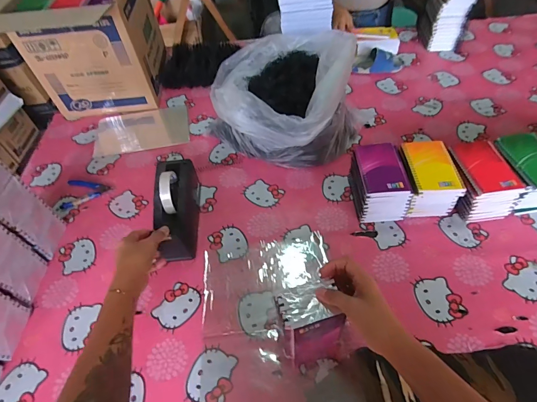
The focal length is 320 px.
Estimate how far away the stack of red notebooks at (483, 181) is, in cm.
66.2
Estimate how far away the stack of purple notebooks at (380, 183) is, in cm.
66.8
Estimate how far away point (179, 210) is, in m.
0.628
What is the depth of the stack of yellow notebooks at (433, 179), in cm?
67.0
